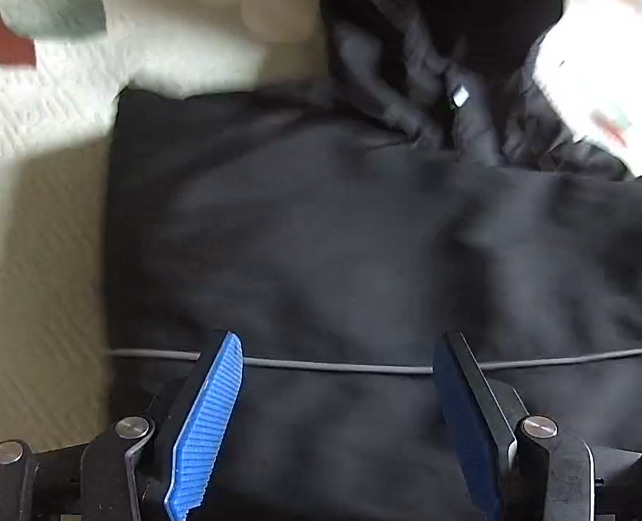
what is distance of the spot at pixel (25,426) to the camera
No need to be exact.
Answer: 19 cm
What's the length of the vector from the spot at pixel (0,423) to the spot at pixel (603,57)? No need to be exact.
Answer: 80 cm
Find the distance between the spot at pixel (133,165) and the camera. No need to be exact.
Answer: 23 cm
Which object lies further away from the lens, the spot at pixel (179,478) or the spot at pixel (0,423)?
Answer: the spot at pixel (0,423)
